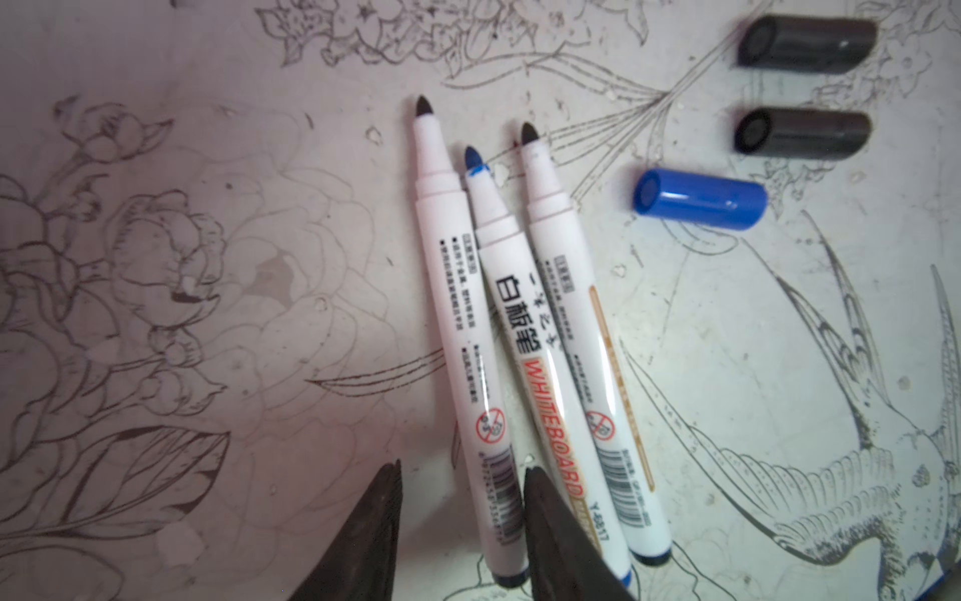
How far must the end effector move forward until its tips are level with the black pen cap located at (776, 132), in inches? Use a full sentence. To be level with the black pen cap located at (776, 132), the gripper must still advance 1.8 inches.
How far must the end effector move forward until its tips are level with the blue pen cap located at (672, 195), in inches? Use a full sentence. To be level with the blue pen cap located at (672, 195), the gripper must still advance 1.3 inches.
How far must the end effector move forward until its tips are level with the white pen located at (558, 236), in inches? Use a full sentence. To be level with the white pen located at (558, 236), the gripper must still advance 1.0 inches.
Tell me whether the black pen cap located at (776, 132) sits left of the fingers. No
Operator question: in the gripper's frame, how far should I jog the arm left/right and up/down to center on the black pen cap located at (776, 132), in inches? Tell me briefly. Shift 3.7 inches right and 3.3 inches up.
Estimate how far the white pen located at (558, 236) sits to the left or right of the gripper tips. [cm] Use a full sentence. The TCP must translate sideways to align with the white pen located at (558, 236), by 2.7 centimeters right.
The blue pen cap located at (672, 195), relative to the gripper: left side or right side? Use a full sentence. Relative to my fingers, the blue pen cap located at (672, 195) is on my right.
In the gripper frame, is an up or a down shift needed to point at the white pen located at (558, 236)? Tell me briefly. It's up.
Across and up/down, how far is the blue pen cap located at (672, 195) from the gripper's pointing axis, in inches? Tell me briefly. Go 2.4 inches right and 2.7 inches up.
